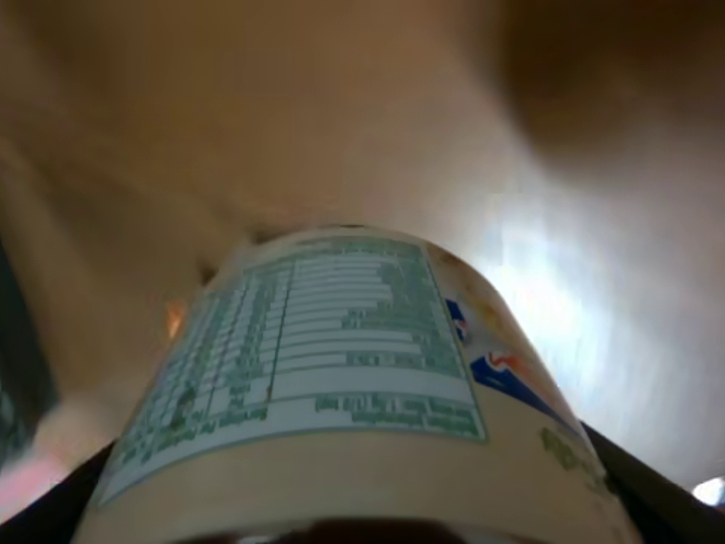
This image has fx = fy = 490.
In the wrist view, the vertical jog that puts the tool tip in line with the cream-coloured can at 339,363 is thirty-three millimetres up.
